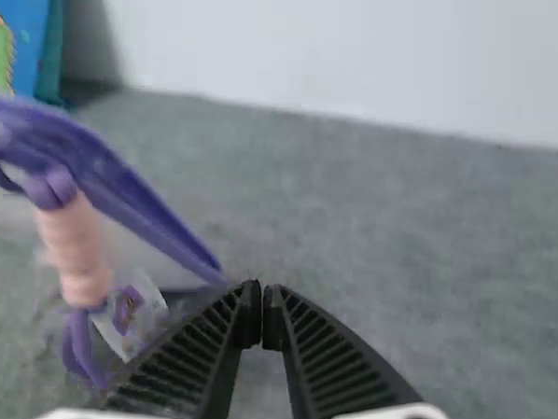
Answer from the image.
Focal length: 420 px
The estimated depth of the point at (20, 52) from the camera is 474 mm.
The blue box at pixel (20, 42) lies at roughly 471 mm from the camera.
From the lens, the point at (211, 395) is about 85 mm away.
